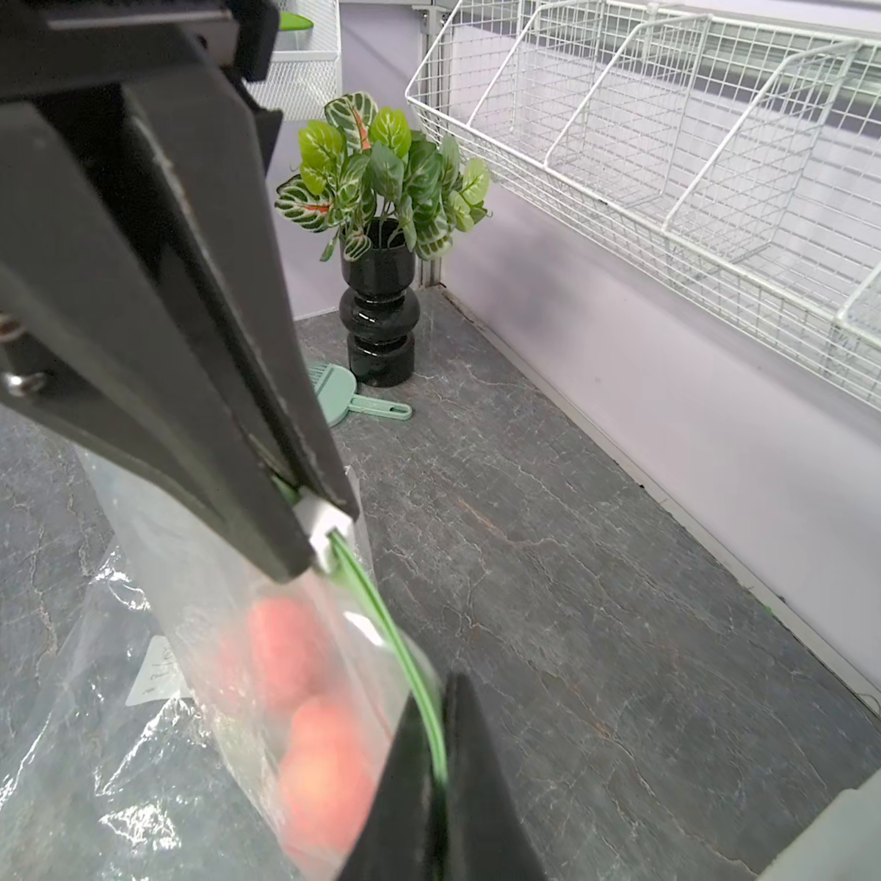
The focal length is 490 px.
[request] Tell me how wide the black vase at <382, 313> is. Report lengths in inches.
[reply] approximately 4 in
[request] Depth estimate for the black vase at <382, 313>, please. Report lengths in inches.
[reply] approximately 24 in
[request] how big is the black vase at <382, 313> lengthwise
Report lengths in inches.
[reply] approximately 8 in
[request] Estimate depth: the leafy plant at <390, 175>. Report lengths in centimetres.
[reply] approximately 47 cm
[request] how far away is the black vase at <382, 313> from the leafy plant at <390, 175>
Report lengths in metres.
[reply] approximately 0.16 m
